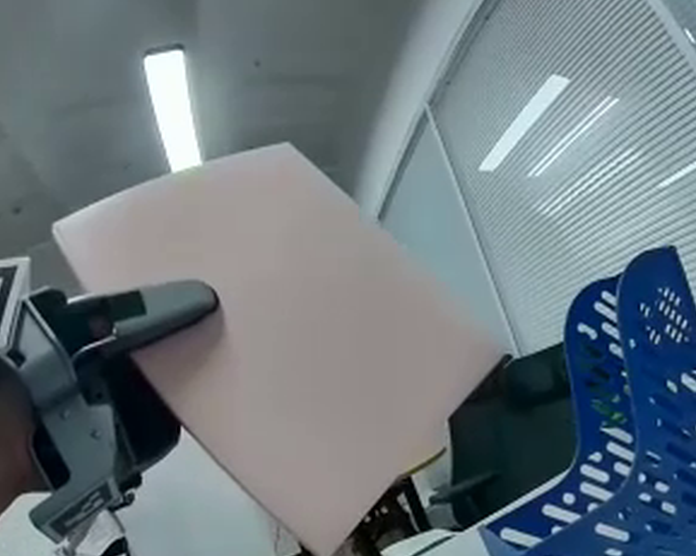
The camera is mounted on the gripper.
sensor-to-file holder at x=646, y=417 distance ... 19 centimetres
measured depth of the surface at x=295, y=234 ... 34 centimetres
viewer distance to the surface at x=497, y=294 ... 148 centimetres
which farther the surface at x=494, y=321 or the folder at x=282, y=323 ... the surface at x=494, y=321
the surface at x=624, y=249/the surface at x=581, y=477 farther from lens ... the surface at x=624, y=249
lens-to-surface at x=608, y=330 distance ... 30 centimetres
